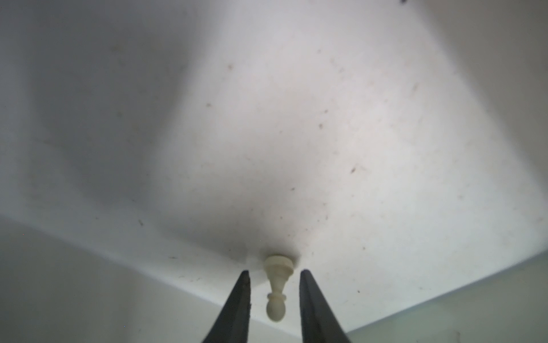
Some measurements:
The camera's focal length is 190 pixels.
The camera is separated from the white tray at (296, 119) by 6.4 centimetres.
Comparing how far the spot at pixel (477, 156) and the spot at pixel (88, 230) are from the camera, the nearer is the spot at pixel (477, 156).
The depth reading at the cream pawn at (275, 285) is 9.3 centimetres.
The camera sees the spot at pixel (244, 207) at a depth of 8.5 centimetres.
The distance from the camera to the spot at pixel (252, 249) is 10.1 centimetres.
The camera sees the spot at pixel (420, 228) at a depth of 8.7 centimetres.
